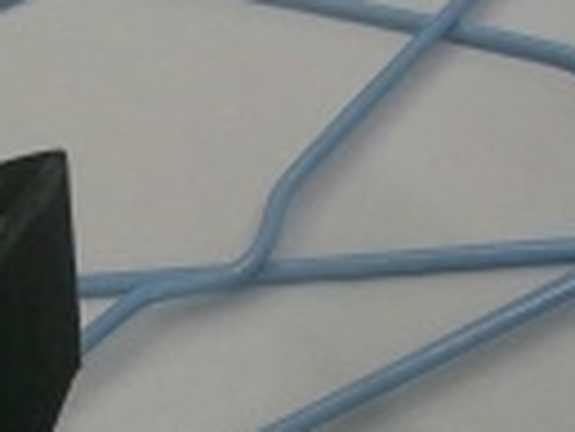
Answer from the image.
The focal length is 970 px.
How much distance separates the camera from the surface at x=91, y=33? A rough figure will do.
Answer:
Approx. 25 centimetres.
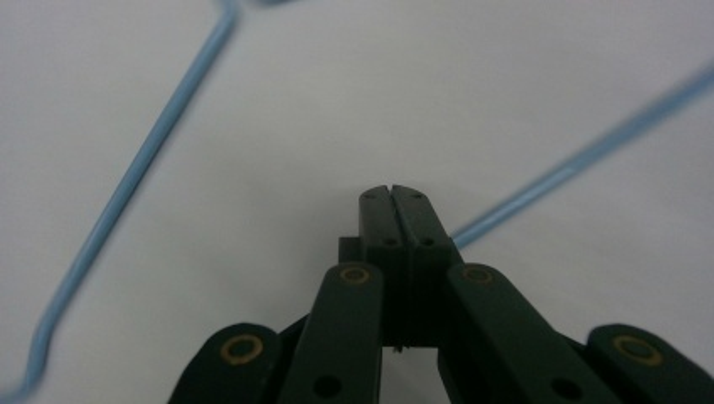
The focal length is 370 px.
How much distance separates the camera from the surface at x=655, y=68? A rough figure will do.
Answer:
Approx. 13 centimetres.
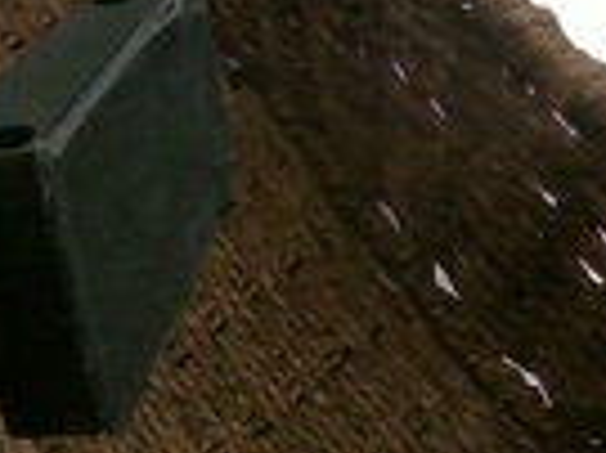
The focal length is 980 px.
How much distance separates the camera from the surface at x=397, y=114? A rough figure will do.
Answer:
Approx. 19 centimetres.
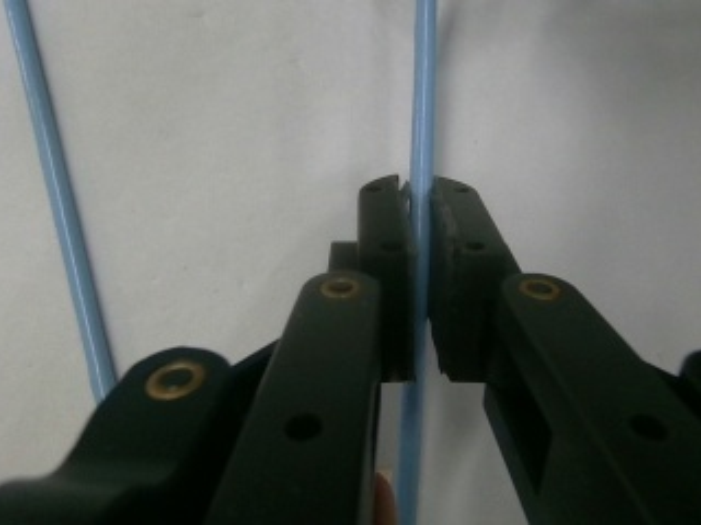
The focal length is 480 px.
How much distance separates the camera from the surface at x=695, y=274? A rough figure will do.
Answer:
Approx. 11 centimetres.
